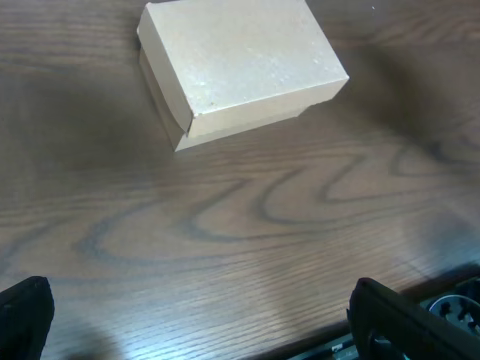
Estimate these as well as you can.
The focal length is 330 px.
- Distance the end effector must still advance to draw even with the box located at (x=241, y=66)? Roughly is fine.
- 0.28 m.
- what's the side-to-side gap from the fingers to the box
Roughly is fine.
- Right 0.04 m.
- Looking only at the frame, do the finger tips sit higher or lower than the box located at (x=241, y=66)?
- Lower.
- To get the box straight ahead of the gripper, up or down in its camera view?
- Up.
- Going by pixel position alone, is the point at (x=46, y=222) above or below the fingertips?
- Above.
